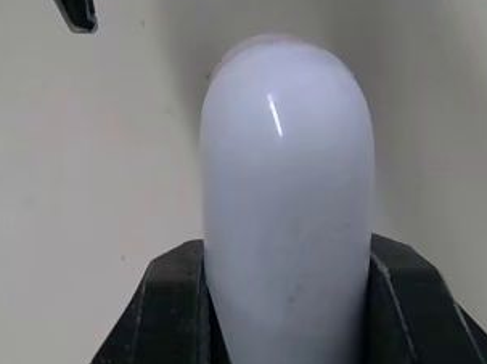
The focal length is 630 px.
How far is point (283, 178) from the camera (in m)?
0.069
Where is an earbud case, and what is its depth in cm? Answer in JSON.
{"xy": [286, 175], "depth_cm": 6.9}
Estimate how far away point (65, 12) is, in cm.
8.7
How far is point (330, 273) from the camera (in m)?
0.072
